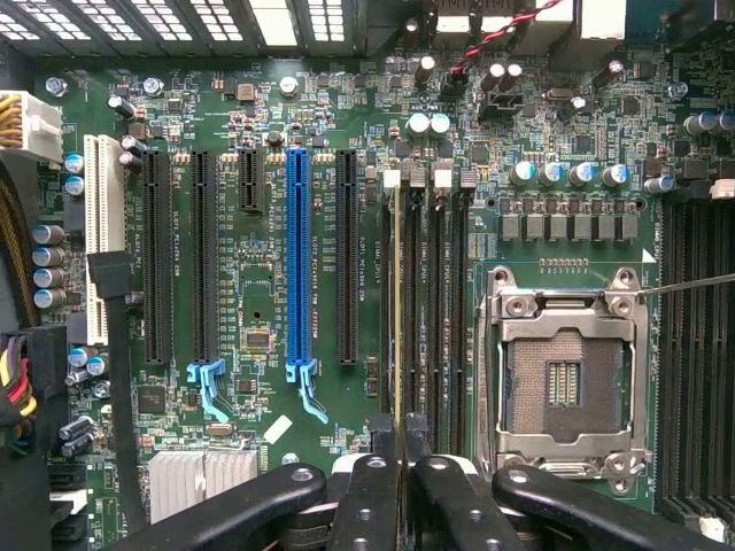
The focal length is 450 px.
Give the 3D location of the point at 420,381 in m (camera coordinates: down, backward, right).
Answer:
(0.044, -0.198, 0.024)

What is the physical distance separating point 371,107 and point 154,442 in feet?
0.579

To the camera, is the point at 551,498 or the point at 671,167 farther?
the point at 671,167

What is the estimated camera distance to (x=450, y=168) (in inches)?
7.65

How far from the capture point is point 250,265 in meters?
0.198

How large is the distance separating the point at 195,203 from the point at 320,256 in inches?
2.27

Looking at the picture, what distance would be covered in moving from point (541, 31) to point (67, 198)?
0.207 m

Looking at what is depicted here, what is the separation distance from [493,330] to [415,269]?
43mm

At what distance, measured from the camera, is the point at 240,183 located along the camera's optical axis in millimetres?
190

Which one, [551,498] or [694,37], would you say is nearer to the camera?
[551,498]

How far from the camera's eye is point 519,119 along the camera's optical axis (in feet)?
0.647

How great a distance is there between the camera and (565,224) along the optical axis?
0.193 meters

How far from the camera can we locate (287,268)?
0.193 metres

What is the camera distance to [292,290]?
0.627 ft

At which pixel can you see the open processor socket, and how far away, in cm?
(562, 379), 19.9 cm

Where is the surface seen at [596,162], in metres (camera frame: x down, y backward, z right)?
(-0.052, -0.198, 0.102)

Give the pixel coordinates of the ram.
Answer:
(397, 310)

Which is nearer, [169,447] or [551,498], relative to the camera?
[551,498]

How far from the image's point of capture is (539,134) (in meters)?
0.197
